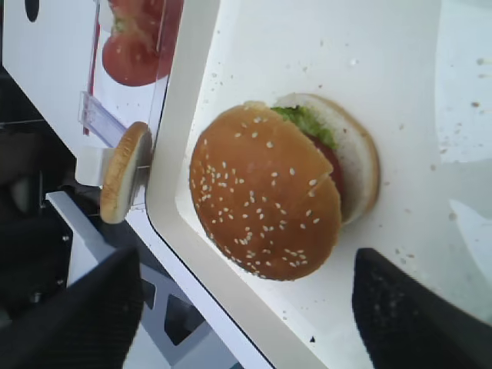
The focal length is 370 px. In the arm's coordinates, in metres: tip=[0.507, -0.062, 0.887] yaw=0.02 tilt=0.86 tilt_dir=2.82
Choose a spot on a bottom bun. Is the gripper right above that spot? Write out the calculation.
Bottom bun: pixel (356, 151)
Where the gripper would land: (402, 221)
Error right in the picture ≈ -0.018 m
Error up in the picture ≈ 0.035 m
Picture right, in the arm's axes = (cos(yaw), sin(yaw)) = (cos(0.02), sin(0.02)) = (1.000, 0.020)
Picture up, in the arm's axes = (-sin(yaw), cos(yaw)) = (-0.020, 1.000)
Move = error right × picture right + error up × picture up = -0.018 × (1.000, 0.020) + 0.035 × (-0.020, 1.000) = (-0.019, 0.035) m
New position = tip + move = (0.507, -0.062) + (-0.019, 0.035) = (0.488, -0.027) m
Distance to move = √((-0.019)² + 0.035²) = 0.040 m
Lined up (within 0.02 m)? 0.040 ≥ 0.02, so no
